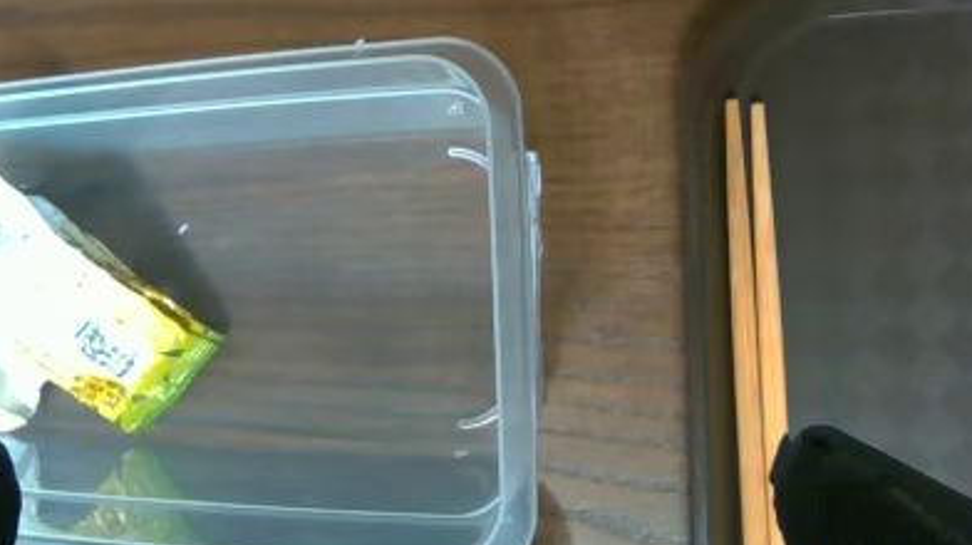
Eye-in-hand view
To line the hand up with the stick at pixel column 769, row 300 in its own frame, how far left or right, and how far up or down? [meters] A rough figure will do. Right 0.12 m, then down 0.07 m
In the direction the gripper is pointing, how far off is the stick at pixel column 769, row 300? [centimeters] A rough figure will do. 14 cm
